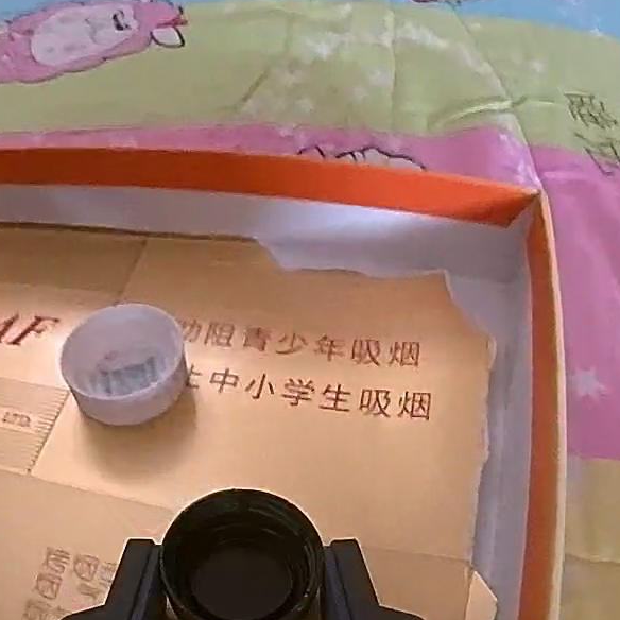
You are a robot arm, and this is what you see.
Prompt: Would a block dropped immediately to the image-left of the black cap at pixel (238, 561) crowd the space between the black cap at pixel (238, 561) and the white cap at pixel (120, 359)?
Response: yes

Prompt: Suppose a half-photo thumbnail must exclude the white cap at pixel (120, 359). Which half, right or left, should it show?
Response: right

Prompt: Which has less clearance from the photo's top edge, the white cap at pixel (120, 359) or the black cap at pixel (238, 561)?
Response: the white cap

